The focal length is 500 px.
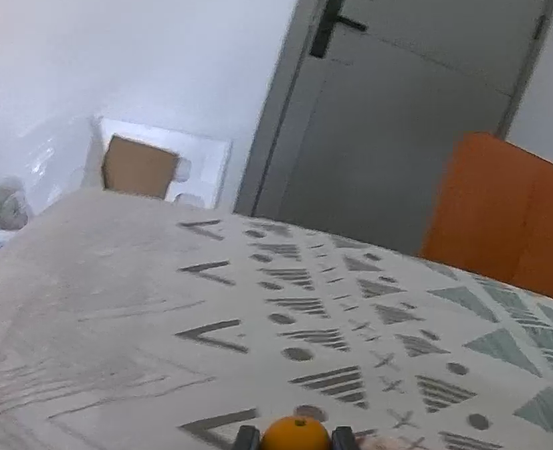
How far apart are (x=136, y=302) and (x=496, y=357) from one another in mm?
296

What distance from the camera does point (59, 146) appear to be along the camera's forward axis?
4.787ft

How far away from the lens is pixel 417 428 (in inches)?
10.99

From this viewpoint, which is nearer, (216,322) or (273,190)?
(216,322)

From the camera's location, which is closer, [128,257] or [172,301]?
[172,301]

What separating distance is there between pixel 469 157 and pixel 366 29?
98.3 cm

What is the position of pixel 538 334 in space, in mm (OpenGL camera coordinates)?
(274, -105, -459)

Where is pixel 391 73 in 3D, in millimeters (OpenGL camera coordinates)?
(387, 538, -1651)

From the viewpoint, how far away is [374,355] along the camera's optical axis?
32.6cm

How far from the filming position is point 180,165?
168.3 cm

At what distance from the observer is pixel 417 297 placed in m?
0.451

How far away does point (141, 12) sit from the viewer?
150.4 cm

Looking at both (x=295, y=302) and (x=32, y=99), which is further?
(x=32, y=99)

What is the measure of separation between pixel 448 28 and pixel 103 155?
4.122 feet

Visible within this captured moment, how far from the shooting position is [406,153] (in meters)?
1.763

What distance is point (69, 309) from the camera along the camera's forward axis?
29.1 centimetres

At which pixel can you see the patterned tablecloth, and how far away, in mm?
(103,343), 271 mm

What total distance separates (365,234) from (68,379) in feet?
5.542

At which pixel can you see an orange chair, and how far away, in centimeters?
(524, 222), 85.0 centimeters
